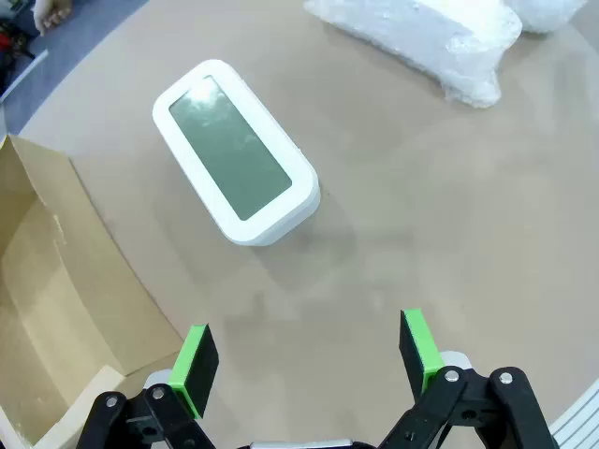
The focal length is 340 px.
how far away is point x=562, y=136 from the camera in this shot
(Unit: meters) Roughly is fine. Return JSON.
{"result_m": 0.22}
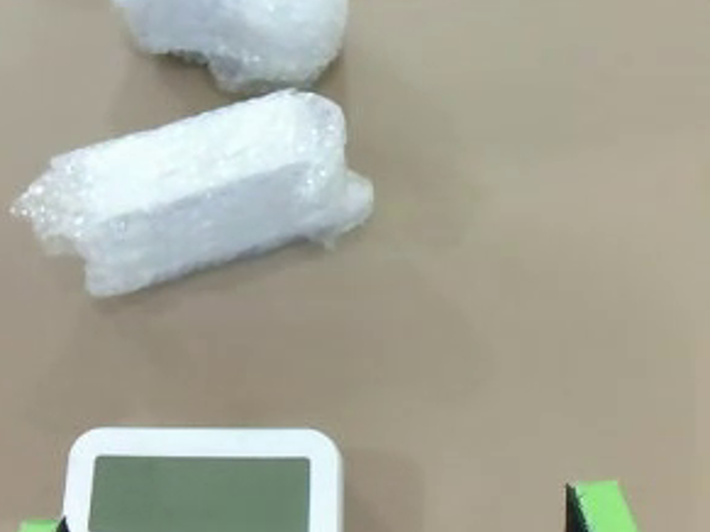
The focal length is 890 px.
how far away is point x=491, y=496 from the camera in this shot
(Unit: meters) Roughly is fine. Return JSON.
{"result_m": 0.45}
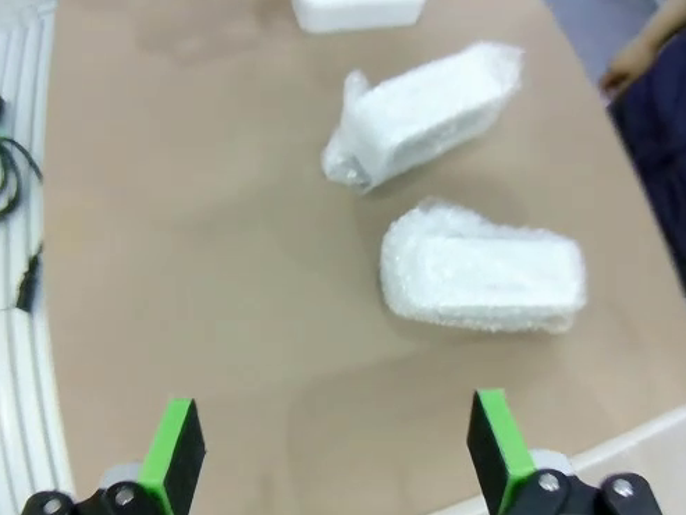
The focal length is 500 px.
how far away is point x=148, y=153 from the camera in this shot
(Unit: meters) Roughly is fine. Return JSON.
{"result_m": 0.43}
